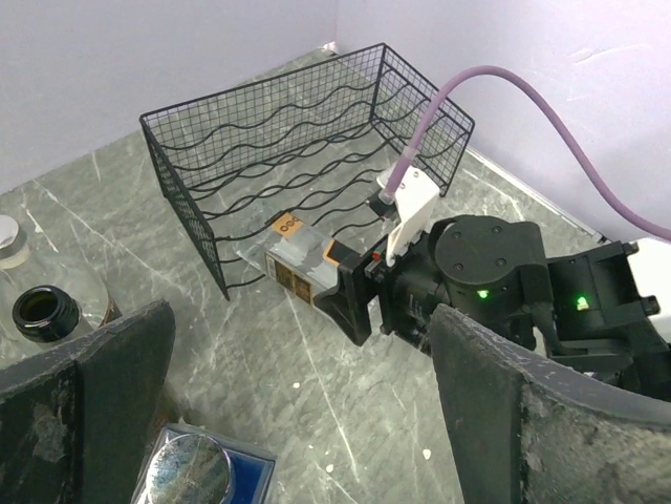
do i go right to grab the dark bottle @ (50, 322)? -> no
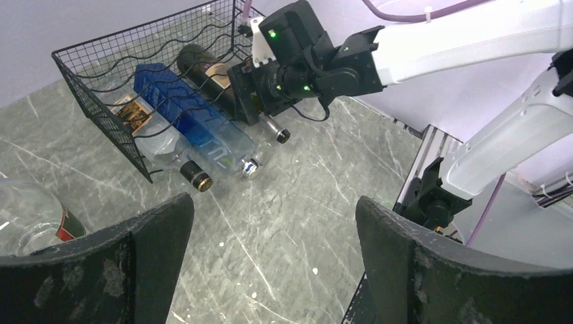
do i go right to grab the blue bottle @ (219, 141)? -> no
